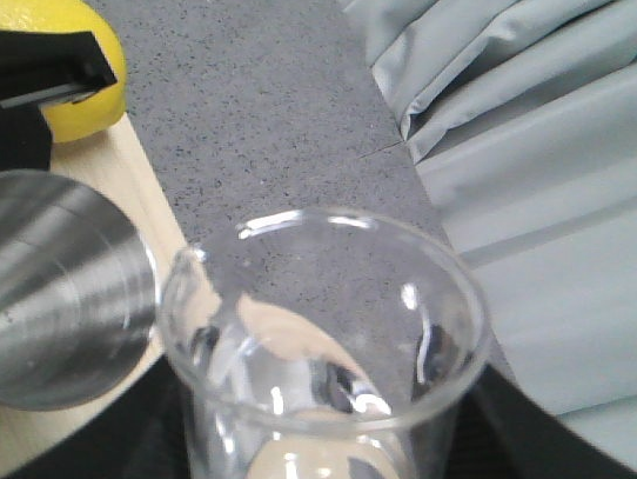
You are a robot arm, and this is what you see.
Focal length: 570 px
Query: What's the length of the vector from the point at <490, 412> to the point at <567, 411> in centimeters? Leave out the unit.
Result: 58.0
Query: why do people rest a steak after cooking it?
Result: resting helps the meat hold on to more of its juices when it's cut.
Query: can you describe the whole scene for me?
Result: a clear, see-through cup is held up close to the camera, with dark gripper parts at the bottom edge. behind it there's a shiny metal cup, a black object and something yellow on or near a pale wooden surface. the background is a speckled grey surface with light grey fabric hanging in folds on the right.
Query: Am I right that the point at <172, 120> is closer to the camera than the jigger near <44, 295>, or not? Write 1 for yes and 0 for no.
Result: 0
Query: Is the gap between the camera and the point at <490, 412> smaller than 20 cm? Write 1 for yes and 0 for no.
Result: 1
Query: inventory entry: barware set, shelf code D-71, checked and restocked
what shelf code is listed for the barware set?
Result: D-71
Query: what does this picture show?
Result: a close-up of a clear cup at a gripper, with a metal cup, a yellow object and pale grey fabric around it.
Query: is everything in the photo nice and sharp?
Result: no, the clear cup up close looks blurry while the speckled surface behind it is sharper.
